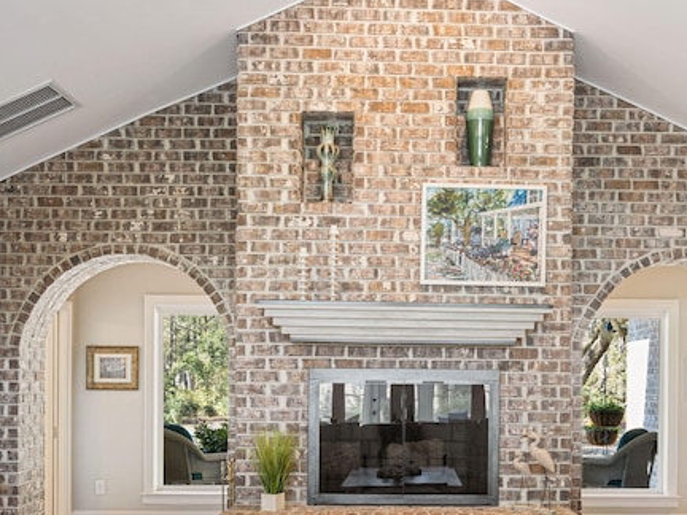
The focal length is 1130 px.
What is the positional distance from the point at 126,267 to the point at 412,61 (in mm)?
3968

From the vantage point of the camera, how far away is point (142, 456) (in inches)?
378

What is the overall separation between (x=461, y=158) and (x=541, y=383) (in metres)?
1.44

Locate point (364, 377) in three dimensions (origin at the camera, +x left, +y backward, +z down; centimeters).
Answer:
(-13, -675, 72)

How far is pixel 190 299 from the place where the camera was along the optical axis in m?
9.76

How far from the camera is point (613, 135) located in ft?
25.4

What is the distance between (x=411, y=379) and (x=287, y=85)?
6.26ft

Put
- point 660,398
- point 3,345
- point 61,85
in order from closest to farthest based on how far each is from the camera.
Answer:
point 61,85
point 3,345
point 660,398

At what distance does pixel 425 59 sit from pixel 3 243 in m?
3.25

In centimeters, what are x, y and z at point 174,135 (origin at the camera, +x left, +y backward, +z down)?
(117, -798, -84)

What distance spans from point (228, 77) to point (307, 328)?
6.97 ft

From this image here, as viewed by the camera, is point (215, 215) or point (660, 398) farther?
point (660, 398)

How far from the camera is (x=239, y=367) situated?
6787mm

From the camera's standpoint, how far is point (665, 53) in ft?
20.9

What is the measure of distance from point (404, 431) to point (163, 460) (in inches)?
143

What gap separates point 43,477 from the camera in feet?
27.4

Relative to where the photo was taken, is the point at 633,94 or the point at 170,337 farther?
the point at 170,337

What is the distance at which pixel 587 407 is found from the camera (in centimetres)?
1074

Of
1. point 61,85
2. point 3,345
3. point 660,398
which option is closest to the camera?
point 61,85

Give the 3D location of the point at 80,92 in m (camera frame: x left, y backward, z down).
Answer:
(1.57, -6.88, -0.98)

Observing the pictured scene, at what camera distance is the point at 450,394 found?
22.2 ft

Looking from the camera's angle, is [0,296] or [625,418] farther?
[625,418]

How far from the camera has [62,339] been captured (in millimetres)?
9534
